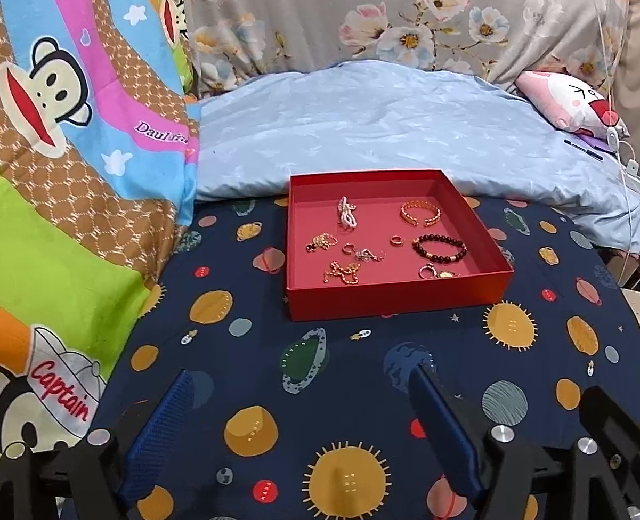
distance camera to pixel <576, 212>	50.9 centimeters
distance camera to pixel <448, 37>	93.9 centimeters
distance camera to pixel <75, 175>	35.2 centimeters
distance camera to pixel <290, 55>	104.2 centimeters
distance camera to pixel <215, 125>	73.0 centimeters
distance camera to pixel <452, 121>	73.5 centimeters
